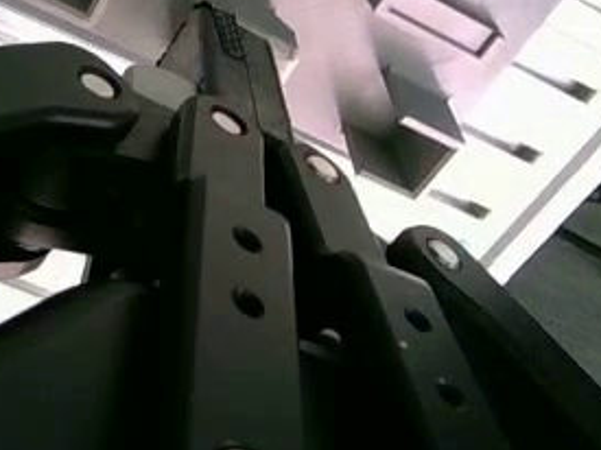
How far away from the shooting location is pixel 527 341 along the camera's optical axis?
0.387ft

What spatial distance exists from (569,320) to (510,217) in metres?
1.291

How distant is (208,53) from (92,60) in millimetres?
35

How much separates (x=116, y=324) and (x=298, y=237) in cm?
3.7

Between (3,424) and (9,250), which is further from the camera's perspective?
(9,250)

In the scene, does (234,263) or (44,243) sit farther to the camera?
(44,243)

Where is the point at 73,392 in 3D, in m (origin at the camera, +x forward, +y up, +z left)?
(0.076, -0.015, 0.020)

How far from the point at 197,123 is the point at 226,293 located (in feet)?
0.133

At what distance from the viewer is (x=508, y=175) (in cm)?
45.6

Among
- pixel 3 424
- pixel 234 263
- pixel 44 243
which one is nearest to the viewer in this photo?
pixel 3 424

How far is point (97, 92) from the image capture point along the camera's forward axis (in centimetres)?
11.7

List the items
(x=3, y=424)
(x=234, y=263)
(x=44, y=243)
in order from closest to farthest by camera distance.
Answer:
1. (x=3, y=424)
2. (x=234, y=263)
3. (x=44, y=243)

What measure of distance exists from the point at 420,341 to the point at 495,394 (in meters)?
0.021

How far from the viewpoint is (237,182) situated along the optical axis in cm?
11.0

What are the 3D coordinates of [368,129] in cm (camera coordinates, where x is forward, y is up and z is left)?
(42.3, 4.6, -3.1)

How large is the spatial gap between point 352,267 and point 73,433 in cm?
4.5

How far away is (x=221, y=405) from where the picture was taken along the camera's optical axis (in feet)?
0.242

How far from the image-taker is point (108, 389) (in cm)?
7.8

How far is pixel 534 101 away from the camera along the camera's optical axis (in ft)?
1.408

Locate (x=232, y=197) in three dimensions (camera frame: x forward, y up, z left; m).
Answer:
(0.105, 0.003, 0.008)

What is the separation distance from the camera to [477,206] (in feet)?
1.544

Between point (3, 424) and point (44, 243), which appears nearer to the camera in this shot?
point (3, 424)

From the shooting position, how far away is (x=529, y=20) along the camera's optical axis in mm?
393
